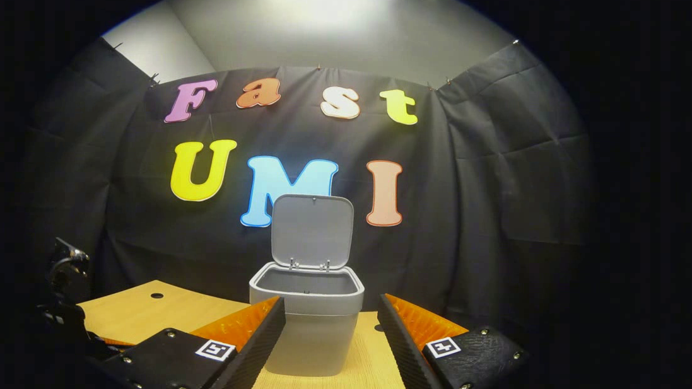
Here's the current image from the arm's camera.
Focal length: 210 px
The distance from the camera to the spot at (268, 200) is 0.667 m.
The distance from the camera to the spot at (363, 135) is 0.828 m.
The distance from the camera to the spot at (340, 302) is 0.258 m.
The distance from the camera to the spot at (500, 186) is 0.655 m.
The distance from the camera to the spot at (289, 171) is 0.718 m.
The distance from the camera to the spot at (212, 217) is 0.618 m.
